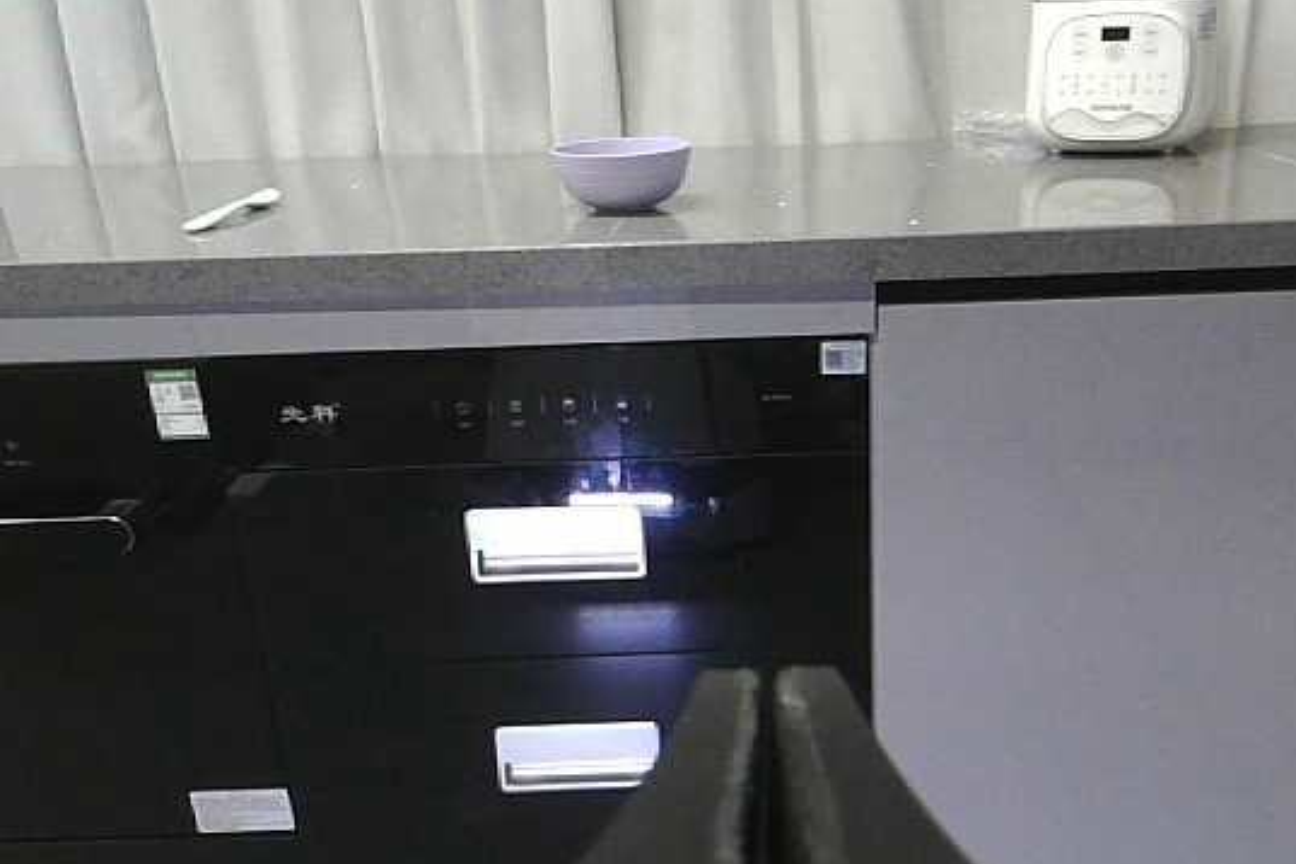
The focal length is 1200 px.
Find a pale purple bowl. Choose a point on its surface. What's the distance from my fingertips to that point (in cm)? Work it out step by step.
Where the fingertips would meet: at (771, 764), depth ≈ 12.0 cm
Pale purple bowl: at (619, 172), depth ≈ 108.5 cm
Forward = object depth - fingertip depth = 108.5 - 12.0 = 96.5 cm
Right of the fingertips ≈ -13.6 cm
Down from the fingertips ≈ -29.2 cm
Total distance = √(forward² + right² + down²) = √(96.5² + (-13.6)² + (-29.2)²) = 101.7 cm
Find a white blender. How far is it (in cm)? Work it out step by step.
Location: (1123, 15)
Edges: (1032, 30), (1215, 38)
Size in pixels = √((1215 - 1032)² + (38 - 30)²) = 183 px
Real size ≈ 20.2 cm
Depth = focal length × real size / size in pixels = 1200 × 20.2 / 183 = 132.5 cm
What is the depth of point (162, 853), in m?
1.258
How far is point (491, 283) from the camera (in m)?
1.011
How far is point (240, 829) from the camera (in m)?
1.247
